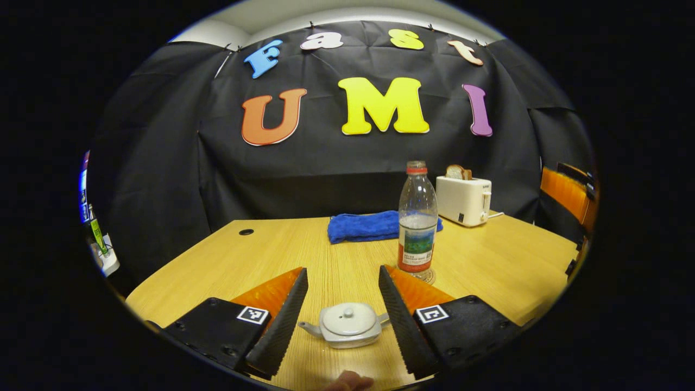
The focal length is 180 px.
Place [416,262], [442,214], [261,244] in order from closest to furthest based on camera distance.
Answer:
1. [416,262]
2. [261,244]
3. [442,214]

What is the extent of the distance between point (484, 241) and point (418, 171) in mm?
328

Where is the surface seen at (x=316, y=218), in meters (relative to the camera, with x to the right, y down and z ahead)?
(-0.112, 0.080, 0.639)

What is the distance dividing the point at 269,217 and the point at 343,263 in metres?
0.455

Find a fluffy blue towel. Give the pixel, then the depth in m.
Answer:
(364, 226), 0.466 m

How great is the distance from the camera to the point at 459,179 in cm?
45.7

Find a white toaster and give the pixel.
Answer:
[465,200]

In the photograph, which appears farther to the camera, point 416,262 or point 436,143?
point 436,143

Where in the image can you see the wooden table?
(271, 256)

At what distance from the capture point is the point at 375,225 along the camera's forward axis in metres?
0.472

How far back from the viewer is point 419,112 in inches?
21.63

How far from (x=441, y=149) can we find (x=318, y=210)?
543 mm

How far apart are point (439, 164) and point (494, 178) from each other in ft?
1.041

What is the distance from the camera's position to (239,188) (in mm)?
627

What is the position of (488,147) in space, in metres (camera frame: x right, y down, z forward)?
(0.629, -0.258, 0.547)

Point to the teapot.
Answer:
(347, 326)

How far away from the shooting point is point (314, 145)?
0.598 meters

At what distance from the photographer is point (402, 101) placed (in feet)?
1.793

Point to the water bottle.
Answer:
(416, 220)

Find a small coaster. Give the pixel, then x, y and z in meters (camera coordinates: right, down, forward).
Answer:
(428, 277), at (0.138, 0.150, 0.243)

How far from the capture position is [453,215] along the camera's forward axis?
18.99 inches

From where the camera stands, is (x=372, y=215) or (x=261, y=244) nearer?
(x=261, y=244)

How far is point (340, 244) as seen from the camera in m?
0.424
